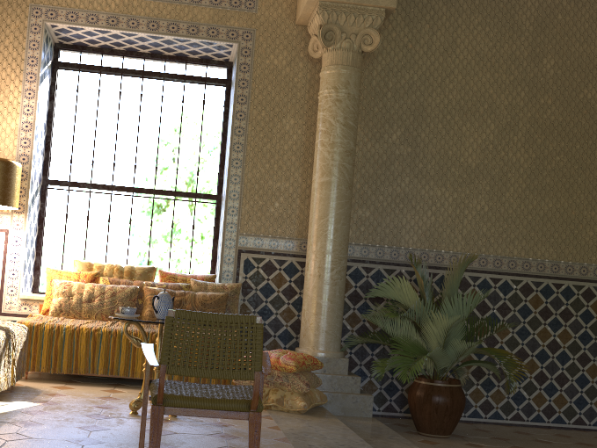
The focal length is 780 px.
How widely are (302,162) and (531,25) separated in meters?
4.17

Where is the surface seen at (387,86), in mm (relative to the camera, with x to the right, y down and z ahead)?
(1322, -2057, 11940)

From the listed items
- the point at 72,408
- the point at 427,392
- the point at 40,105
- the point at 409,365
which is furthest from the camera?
the point at 40,105

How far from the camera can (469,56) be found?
40.0 feet

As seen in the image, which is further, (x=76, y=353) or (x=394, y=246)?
(x=394, y=246)

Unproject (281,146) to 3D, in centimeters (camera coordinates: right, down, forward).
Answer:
(-25, -115, 1161)

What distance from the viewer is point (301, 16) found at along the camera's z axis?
11413 mm

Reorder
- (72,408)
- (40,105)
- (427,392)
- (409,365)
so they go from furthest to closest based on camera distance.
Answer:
(40,105), (427,392), (409,365), (72,408)

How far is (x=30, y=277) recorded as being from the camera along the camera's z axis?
11.5 meters

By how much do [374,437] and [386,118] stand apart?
5.12 meters

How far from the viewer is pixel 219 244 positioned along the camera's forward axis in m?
11.9

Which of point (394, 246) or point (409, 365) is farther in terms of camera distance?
point (394, 246)

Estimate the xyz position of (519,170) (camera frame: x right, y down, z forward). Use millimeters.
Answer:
(3347, -799, 12171)

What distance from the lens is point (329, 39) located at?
10.9m

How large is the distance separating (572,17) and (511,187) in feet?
9.28

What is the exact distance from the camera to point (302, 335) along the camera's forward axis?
421 inches

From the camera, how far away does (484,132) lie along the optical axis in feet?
39.8

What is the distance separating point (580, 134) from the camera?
40.6ft

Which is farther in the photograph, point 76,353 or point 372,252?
point 372,252

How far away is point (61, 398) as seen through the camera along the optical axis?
8333 millimetres

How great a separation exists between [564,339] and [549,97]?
3704mm

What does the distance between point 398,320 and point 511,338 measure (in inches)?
103

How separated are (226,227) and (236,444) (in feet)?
16.7
